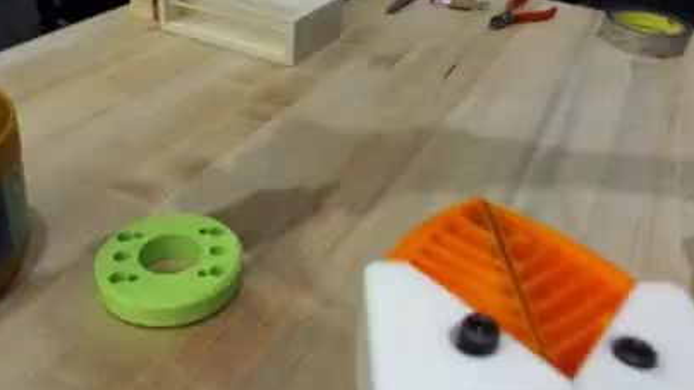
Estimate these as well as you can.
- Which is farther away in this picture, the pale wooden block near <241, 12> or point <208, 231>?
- That would be the pale wooden block near <241, 12>.
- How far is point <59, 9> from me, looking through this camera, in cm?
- It's about 226.6 cm away.
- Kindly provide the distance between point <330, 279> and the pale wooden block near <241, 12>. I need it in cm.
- ~39.2 cm
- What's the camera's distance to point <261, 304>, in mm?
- About 384 mm from the camera.
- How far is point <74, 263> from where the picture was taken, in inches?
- That's 15.8 in.
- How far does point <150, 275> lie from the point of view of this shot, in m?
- Around 0.367 m.
